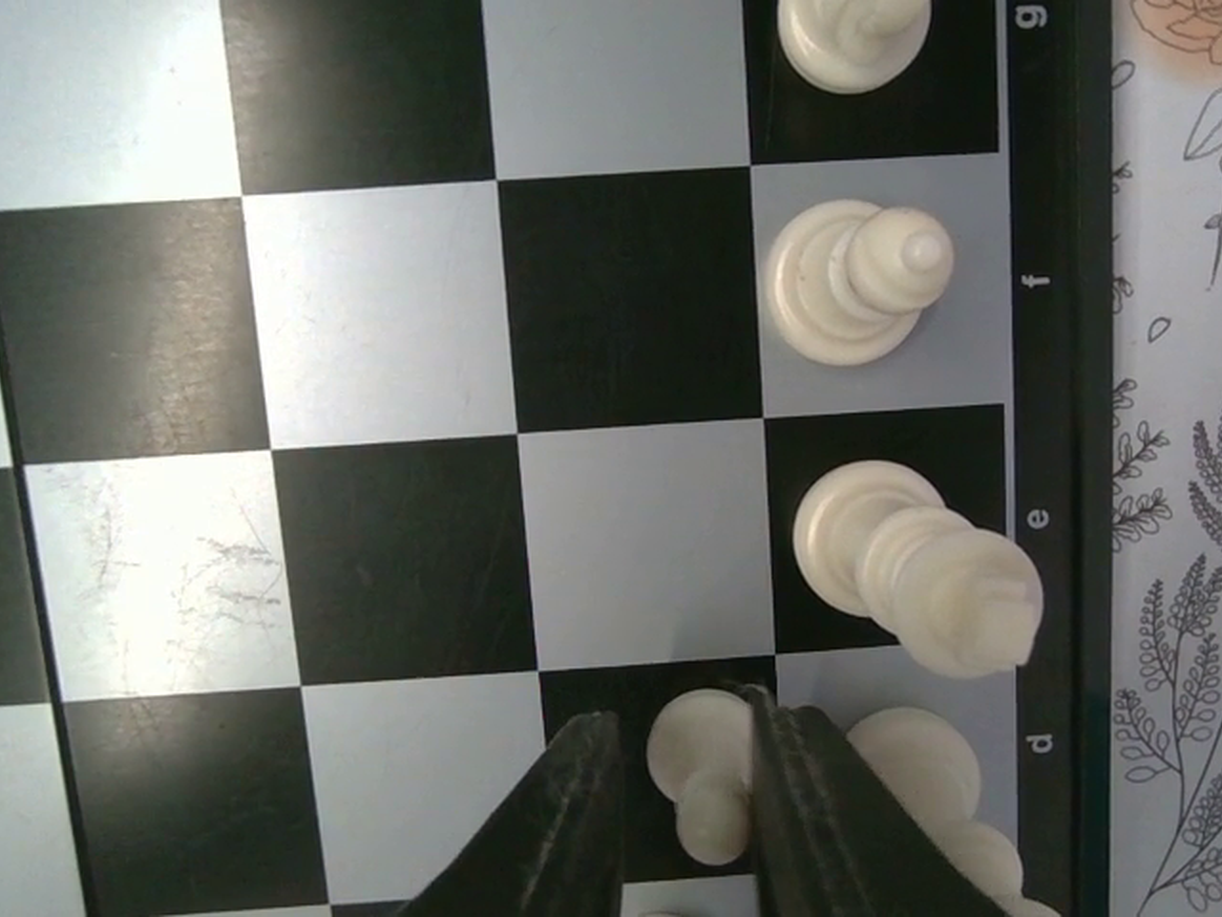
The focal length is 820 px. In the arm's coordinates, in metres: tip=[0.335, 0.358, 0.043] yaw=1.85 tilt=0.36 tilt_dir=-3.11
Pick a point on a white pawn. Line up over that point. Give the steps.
White pawn: pixel (854, 39)
Where the gripper would land: (696, 718)
Offset right in the picture ≈ 0.017 m
Offset up in the picture ≈ 0.081 m
Picture right, in the arm's axes = (cos(yaw), sin(yaw)) = (cos(1.85), sin(1.85)) = (-0.276, 0.961)
Picture up, in the arm's axes = (-sin(yaw), cos(yaw)) = (-0.961, -0.276)
Move = offset right * picture right + offset up * picture up = 0.017 * (-0.276, 0.961) + 0.081 * (-0.961, -0.276) = (-0.083, -0.006) m
New position = tip + move = (0.335, 0.358) + (-0.083, -0.006) = (0.252, 0.352) m
Distance to move = sqrt((-0.083)^2 + (-0.006)^2) = 0.083 m
Already lined up (within 0.02 m)? 0.083 >= 0.02, so no
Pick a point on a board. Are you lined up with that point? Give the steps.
Board: pixel (359, 428)
Where the gripper would land: (696, 718)
Offset right in the picture ≈ -0.043 m
Offset up in the picture ≈ 0.037 m
Picture right, in the arm's axes = (cos(yaw), sin(yaw)) = (cos(1.85), sin(1.85)) = (-0.276, 0.961)
Picture up, in the arm's axes = (-sin(yaw), cos(yaw)) = (-0.961, -0.276)
Move = offset right * picture right + offset up * picture up = -0.043 * (-0.276, 0.961) + 0.037 * (-0.961, -0.276) = (-0.024, -0.052) m
New position = tip + move = (0.335, 0.358) + (-0.024, -0.052) = (0.311, 0.306) m
Distance to move = sqrt((-0.024)^2 + (-0.052)^2) = 0.057 m
Lined up (within 0.02 m)? 0.057 >= 0.02, so no
